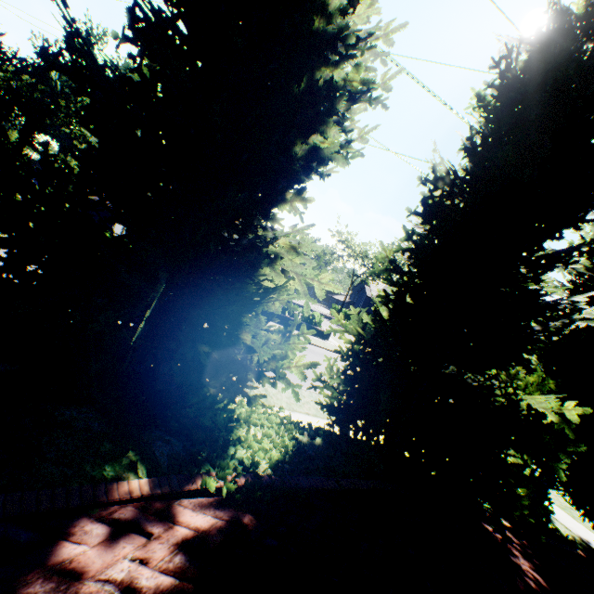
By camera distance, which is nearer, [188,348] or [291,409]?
[188,348]

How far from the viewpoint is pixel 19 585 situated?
1.61 m

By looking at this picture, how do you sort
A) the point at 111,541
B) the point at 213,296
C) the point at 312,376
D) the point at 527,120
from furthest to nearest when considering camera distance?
the point at 312,376
the point at 527,120
the point at 213,296
the point at 111,541

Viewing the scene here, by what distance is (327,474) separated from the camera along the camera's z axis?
4.19 m

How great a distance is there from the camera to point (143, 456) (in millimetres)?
2797

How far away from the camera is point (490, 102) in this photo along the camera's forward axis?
5.96 meters

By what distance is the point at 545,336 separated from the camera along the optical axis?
552 cm

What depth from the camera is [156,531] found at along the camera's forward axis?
225cm

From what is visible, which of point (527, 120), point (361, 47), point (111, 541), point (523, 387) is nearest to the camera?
point (111, 541)

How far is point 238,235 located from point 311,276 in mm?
1283

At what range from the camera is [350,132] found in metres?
5.02

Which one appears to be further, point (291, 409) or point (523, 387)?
point (291, 409)

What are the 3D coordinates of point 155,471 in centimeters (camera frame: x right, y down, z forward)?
(-135, 166, 283)

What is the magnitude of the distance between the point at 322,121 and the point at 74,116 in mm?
70901

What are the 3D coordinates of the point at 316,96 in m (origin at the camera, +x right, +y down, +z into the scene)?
(0.22, -2.18, 3.24)

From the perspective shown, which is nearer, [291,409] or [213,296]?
[213,296]

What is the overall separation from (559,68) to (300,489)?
8056mm

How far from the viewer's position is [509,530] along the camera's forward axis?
6008 millimetres

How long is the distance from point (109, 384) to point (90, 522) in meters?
1.56

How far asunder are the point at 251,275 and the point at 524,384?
6372 mm

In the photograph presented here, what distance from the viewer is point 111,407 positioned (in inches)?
114

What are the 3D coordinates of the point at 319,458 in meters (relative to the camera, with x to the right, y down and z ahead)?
(0.34, 2.43, 4.46)

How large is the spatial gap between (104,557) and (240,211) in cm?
349
